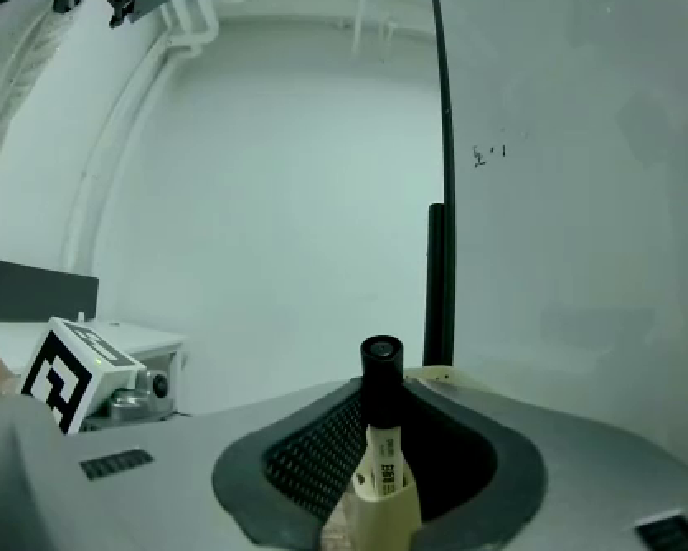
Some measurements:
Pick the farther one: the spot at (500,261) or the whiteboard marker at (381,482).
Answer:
spot at (500,261)
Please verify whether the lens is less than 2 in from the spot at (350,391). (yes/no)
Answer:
no
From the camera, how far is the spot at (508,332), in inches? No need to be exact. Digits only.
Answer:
6
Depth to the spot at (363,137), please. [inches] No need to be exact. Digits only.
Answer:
65
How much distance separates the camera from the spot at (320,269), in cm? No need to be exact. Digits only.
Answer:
159
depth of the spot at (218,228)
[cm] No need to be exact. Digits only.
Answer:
158
